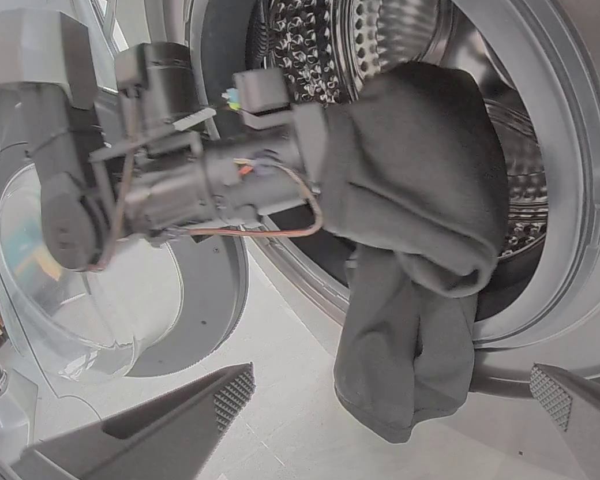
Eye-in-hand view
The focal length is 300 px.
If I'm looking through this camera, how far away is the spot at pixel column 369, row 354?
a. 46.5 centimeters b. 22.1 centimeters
b
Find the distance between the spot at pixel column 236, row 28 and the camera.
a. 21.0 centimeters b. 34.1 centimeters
a
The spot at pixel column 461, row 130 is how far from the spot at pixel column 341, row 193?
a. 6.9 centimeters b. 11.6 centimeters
a
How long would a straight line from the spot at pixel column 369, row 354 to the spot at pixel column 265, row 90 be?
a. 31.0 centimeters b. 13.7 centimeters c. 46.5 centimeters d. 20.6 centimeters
d
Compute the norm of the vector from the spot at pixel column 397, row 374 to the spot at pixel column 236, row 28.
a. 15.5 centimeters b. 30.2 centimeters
b
